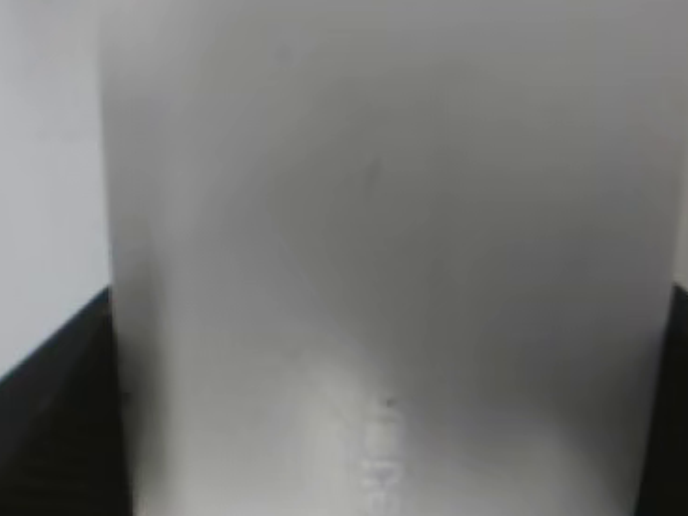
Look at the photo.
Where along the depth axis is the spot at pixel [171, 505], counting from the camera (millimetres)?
~114 mm
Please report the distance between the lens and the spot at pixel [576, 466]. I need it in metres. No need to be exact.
~0.11 m
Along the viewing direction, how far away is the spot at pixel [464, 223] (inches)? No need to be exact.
~4 in
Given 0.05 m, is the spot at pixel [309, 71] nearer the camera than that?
no
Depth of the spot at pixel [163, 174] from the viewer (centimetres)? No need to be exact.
~10 cm
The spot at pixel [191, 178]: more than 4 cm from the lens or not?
yes
